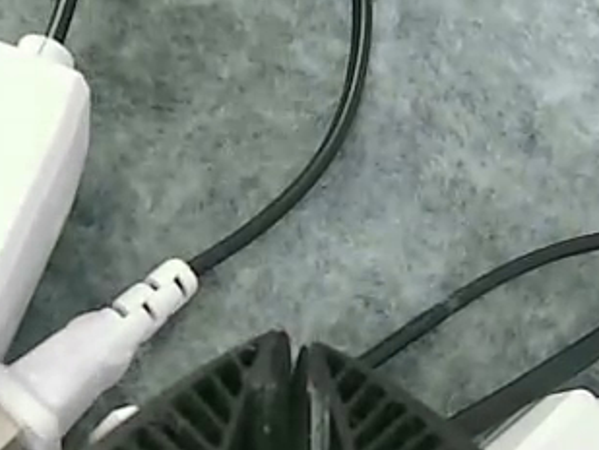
How far are the surface at (55, 53) and the surface at (231, 313) from each other?
5.5 centimeters
How far away does the surface at (421, 130) sit from the point where this was shot?
18.2 centimeters
Find the distance between the surface at (421, 130) and the surface at (181, 247).
5.6 centimeters
In this picture, how far from the camera is the surface at (441, 20)?
19.1 centimeters
What distance is the surface at (55, 53) from the camera at?
14.9 centimeters
How long would a straight line from the surface at (235, 160) to the surface at (441, 20) be?
5.8 centimeters
How far is the surface at (235, 160) from where the picture was taken?
17.1 centimeters
